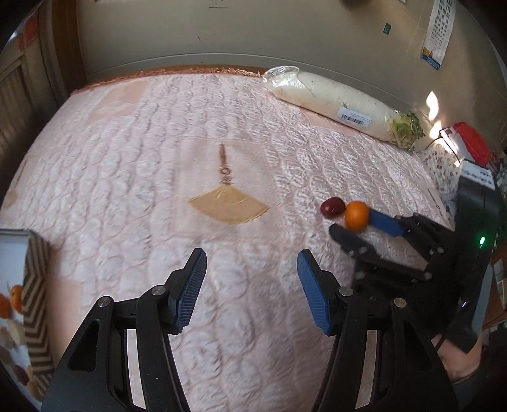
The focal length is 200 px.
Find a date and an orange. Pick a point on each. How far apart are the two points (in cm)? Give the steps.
Date: pixel (332, 206), depth ≈ 18.6 cm
Orange: pixel (356, 215), depth ≈ 17.2 cm
Offset in the image plane ≈ 2.3 cm
Depth offset = 18.6 − 17.2 = 1.4 cm
Total distance = √(offset in the image plane² + depth offset²) = √(2.3² + 1.4²) = 2.7 cm
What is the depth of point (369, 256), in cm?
12.8
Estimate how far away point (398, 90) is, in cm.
56.4
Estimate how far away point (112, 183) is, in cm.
17.6
